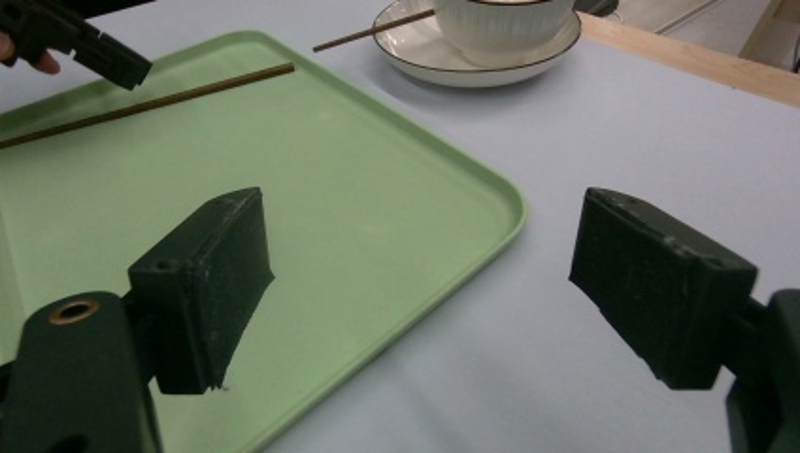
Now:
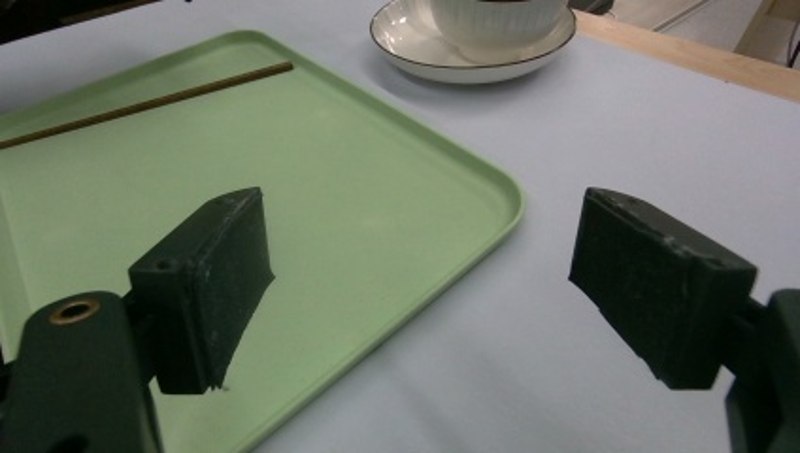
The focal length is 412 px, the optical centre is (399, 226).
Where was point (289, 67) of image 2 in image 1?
[290, 68]
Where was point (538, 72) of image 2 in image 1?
[543, 76]
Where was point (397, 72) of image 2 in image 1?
[399, 75]
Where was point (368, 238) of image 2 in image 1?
[368, 245]
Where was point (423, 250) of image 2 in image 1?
[423, 257]
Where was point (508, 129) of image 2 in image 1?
[511, 134]
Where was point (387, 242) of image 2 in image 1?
[387, 249]
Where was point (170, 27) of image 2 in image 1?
[172, 26]
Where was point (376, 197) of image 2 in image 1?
[376, 202]
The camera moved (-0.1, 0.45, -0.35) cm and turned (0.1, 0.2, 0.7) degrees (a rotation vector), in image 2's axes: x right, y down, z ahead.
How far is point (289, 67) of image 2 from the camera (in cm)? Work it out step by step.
Same point in image 1: (290, 68)
Lens distortion: small
Without the rotation = (290, 68) rotated by (-0.1, -0.2, -0.7) degrees = (287, 70)
Parallax in y = 70 − 67 = 3 px, too small to triangulate
Depth ≈ 38.4 cm
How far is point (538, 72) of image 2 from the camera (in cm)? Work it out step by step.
Same point in image 1: (543, 76)
Lens distortion: small
Without the rotation = (543, 76) rotated by (-0.1, -0.2, -0.7) degrees = (539, 75)
Parallax in y = 75 − 72 = 3 px, too small to triangulate
Depth ≈ 36.1 cm
